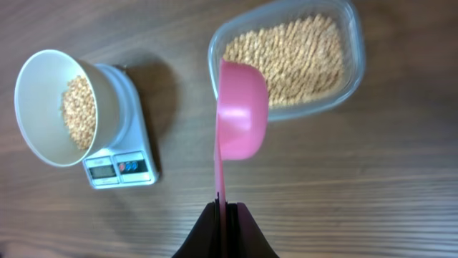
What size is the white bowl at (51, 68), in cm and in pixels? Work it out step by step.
Actual span ≈ 16.6 cm
Opposite edges: (34, 55), (92, 153)
Span in pixels = √((92 - 34)² + (153 - 55)²) = 114 px
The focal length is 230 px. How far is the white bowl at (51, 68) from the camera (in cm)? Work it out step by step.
Distance from the camera = focal length · actual span / span in pixels = 230 · 16.6 / 114 = 33.5 cm
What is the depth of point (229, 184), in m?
0.366
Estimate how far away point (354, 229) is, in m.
0.312
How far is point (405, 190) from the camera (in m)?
0.286
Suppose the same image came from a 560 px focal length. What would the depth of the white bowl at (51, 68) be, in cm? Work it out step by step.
Distance from the camera = focal length · actual span / span in pixels = 560 · 16.6 / 114 = 81.5 cm
